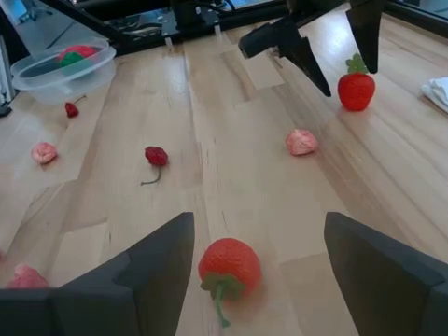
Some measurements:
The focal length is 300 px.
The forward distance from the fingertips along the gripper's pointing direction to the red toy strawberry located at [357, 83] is 24.0 centimetres.
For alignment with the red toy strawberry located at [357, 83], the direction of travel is right.
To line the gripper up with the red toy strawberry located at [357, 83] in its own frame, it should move 12.0 centimetres to the right and 2.9 centimetres up.
